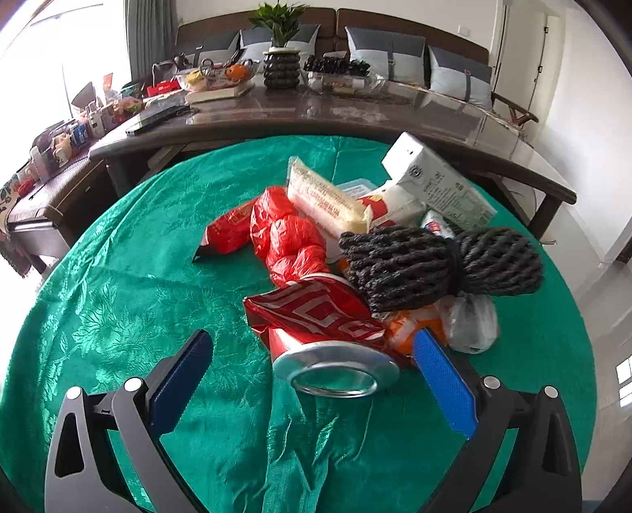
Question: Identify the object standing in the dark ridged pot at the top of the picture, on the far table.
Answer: It is a leafy green plant.

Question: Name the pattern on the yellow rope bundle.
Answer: The rope is black, not yellow; it looks braided.

Question: Could you estimate how far the point at (185, 358) is from the camera? (in cm) Just the number.
Answer: 8.0

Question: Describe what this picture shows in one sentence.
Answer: A gripper's two jaws reach toward a pile of mixed packets, a box, a bundle of rope and other items on a cloth-covered round table, with a longer table and a cushioned seat behind.

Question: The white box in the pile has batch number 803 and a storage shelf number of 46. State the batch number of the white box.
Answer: 803

